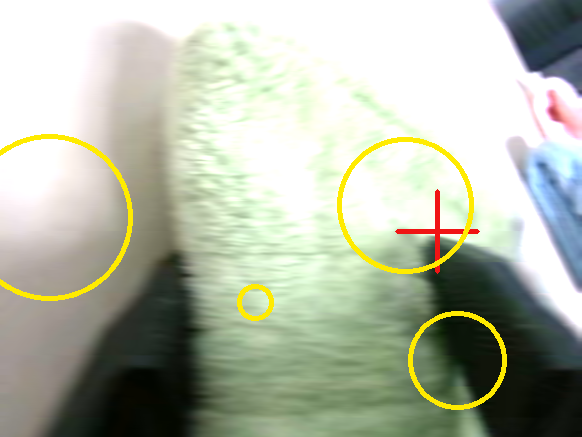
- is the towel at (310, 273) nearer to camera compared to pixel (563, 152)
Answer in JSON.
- {"answer": true}
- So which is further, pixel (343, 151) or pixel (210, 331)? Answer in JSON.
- {"answer": "pixel (343, 151)"}
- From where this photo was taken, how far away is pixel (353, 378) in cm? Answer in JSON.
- {"answer_cm": 7.8}
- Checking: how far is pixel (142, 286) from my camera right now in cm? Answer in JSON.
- {"answer_cm": 7.4}
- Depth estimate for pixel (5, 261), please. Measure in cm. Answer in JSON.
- {"answer_cm": 6.8}
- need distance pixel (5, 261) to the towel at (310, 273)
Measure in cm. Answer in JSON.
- {"answer_cm": 5.7}
